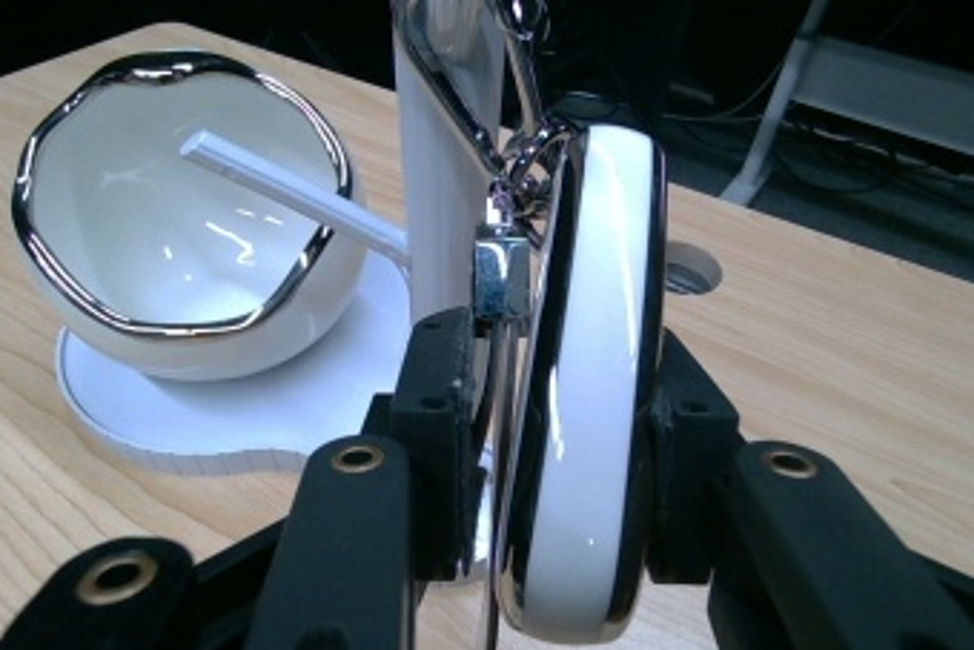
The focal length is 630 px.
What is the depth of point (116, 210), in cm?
26.9
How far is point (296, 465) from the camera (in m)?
0.259
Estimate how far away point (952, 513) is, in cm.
25.8
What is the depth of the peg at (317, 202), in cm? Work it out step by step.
True size ≈ 5.0 cm
Opposite edges: (186, 137), (407, 247)
Apparent size = √((407 - 186)² + (247 - 137)²) = 247 px
Distance from the camera = focal length × true size / apparent size = 630 × 5.0 / 247 = 12.8 cm
